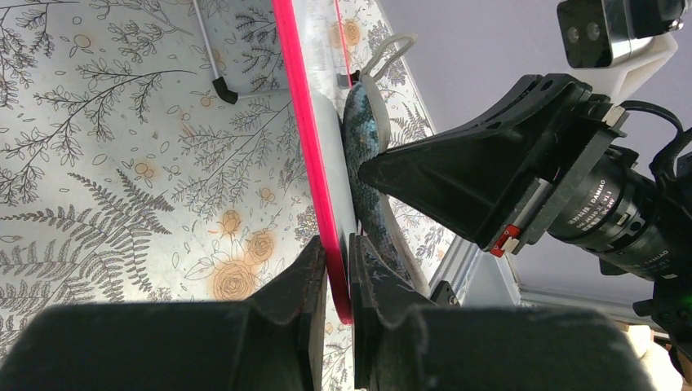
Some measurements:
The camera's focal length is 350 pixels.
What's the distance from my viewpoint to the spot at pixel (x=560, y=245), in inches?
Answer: The depth is 26.3 in.
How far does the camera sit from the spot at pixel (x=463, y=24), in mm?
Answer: 493 mm or so.
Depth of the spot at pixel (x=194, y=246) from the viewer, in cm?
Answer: Roughly 29.2 cm from the viewpoint.
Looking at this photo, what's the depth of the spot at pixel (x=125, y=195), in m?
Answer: Roughly 0.257 m.
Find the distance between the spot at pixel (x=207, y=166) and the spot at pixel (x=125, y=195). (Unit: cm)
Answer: 6.7 cm
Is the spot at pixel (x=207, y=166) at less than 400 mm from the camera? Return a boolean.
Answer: true
